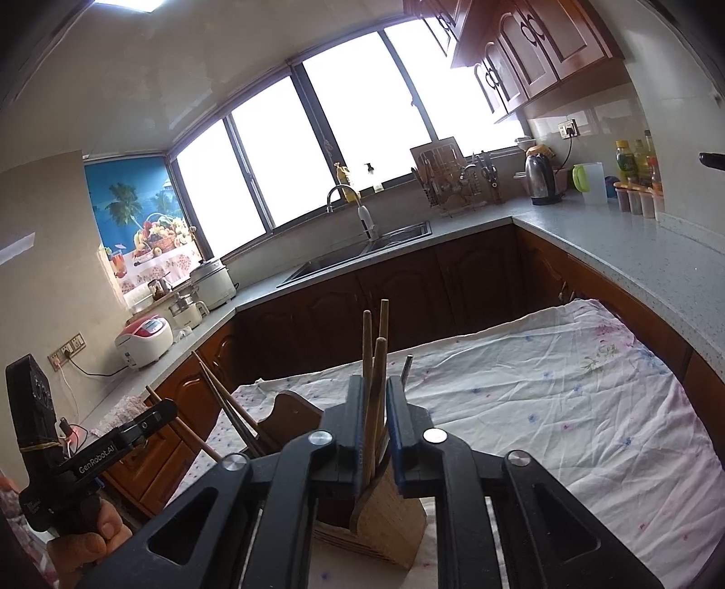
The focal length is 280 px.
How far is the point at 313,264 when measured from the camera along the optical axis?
163.9 centimetres

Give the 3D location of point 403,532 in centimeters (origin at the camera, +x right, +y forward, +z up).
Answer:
(2.8, 17.0, -17.8)

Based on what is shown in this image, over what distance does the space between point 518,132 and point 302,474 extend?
203.0 cm

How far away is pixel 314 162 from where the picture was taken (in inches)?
67.18

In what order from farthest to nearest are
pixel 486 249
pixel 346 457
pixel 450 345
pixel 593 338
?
pixel 486 249, pixel 450 345, pixel 593 338, pixel 346 457

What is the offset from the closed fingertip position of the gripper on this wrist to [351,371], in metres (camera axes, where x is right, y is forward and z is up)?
(-0.032, 0.376, -0.075)

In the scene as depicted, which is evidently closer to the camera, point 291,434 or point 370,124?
point 291,434

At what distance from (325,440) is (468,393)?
1.090ft

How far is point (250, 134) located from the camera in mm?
1658

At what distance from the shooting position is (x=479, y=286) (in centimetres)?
114.7

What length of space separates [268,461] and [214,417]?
4.213ft

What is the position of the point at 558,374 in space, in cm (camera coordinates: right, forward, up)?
(26.0, 30.9, -8.8)

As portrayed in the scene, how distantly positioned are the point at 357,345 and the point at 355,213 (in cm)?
83.7

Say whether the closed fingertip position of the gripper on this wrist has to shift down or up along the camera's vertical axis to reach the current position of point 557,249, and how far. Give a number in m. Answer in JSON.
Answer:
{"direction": "up", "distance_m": 0.209}

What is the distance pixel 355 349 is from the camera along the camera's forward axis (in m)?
1.387

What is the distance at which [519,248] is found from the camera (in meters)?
1.027

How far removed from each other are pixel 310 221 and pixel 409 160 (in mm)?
770

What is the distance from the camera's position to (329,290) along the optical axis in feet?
4.144

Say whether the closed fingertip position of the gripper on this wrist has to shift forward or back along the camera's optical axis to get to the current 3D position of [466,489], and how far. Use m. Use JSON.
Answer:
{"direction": "back", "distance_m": 0.073}

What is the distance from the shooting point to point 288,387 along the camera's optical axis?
21.37 inches

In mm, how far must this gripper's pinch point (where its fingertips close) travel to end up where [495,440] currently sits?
238

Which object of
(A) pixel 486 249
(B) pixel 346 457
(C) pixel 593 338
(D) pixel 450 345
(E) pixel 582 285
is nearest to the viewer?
(B) pixel 346 457

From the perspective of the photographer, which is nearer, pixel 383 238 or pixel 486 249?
pixel 486 249

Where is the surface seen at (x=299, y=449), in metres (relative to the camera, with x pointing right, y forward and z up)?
(-0.020, 0.073, -0.041)

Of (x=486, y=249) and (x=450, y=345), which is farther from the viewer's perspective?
(x=486, y=249)

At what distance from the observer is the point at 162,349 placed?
1088mm

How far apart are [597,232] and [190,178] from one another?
8.771 ft
